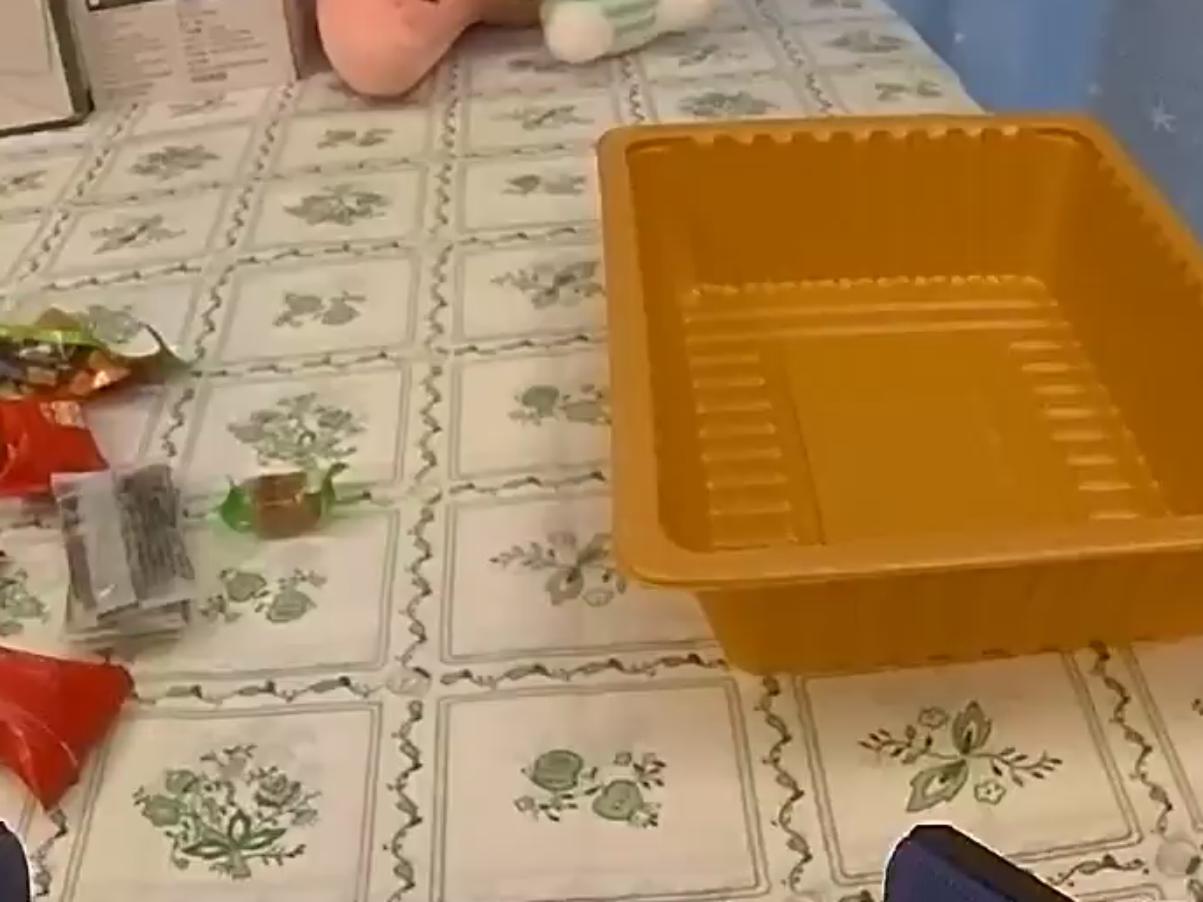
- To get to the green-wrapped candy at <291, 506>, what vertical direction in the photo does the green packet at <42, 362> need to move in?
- Down.
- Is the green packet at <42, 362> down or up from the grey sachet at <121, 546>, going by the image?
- Up.
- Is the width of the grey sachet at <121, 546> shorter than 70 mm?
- Yes.
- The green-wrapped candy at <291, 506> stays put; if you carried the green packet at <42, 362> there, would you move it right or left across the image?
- Right.
